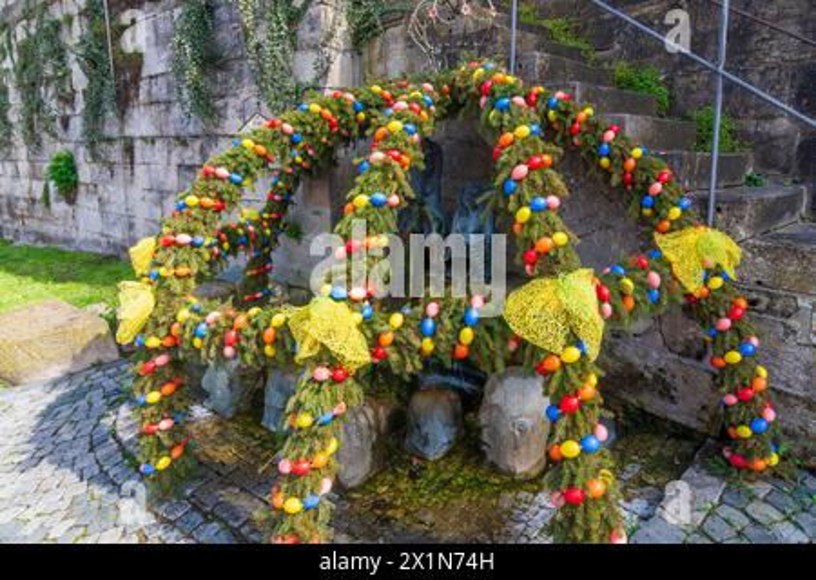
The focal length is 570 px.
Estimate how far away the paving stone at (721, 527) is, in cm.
262.5
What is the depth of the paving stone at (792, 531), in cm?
259.0
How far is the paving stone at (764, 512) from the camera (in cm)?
271.9
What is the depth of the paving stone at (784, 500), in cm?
278.9
